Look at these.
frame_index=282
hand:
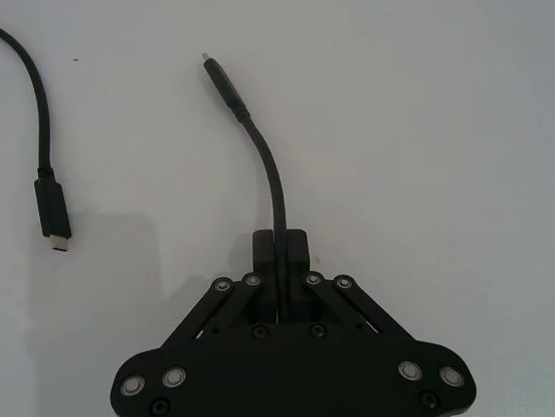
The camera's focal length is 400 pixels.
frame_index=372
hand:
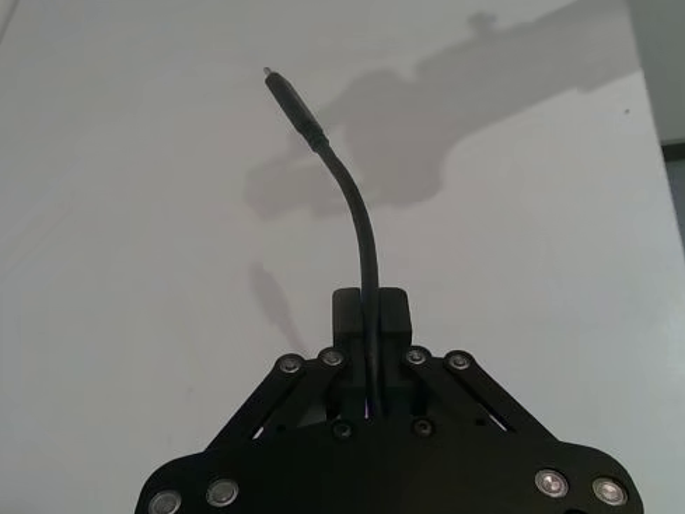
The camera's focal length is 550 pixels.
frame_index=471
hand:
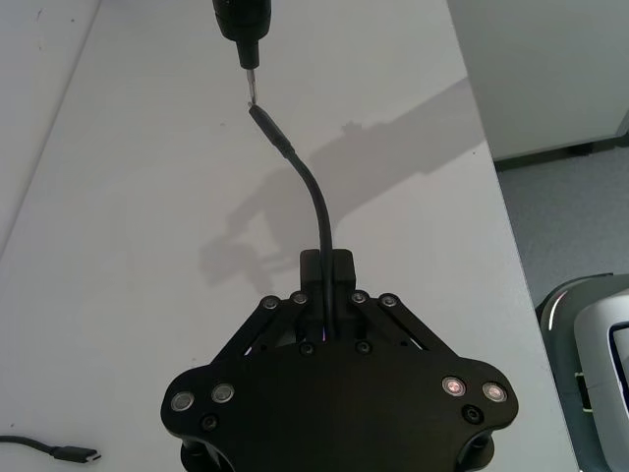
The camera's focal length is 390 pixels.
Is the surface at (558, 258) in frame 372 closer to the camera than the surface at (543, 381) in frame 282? No
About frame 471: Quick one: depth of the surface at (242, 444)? Roughly 0.100 metres
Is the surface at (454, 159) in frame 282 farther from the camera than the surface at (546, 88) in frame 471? No
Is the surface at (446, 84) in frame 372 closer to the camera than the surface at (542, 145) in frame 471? Yes
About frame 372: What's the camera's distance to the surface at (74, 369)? Roughly 0.373 metres
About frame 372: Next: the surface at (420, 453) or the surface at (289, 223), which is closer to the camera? The surface at (420, 453)
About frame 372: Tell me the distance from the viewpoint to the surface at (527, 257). Roughly 0.277 metres
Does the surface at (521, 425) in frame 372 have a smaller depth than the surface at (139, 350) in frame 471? Yes
